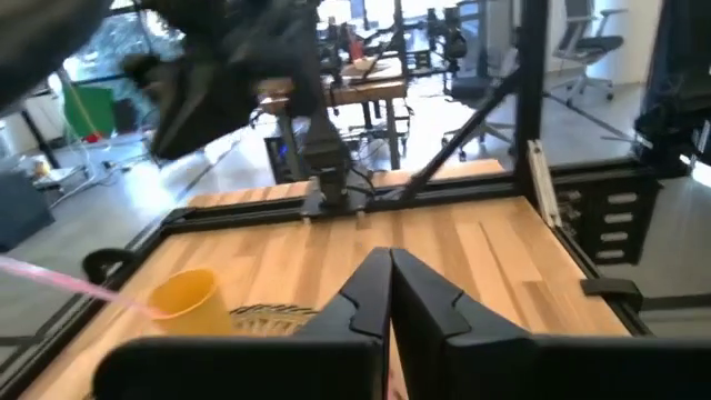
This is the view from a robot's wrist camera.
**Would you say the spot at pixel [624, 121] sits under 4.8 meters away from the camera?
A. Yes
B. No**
A. Yes

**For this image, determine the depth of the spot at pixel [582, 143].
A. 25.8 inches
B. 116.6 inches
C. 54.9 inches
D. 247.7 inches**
B. 116.6 inches

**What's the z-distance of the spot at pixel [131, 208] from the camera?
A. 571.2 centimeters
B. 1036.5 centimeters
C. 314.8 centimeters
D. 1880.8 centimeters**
C. 314.8 centimeters

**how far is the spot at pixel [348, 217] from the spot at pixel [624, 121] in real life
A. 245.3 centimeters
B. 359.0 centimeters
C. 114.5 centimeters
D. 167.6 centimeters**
B. 359.0 centimeters

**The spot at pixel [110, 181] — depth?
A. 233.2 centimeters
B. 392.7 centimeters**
B. 392.7 centimeters

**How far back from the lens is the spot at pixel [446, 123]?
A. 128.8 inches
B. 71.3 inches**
A. 128.8 inches

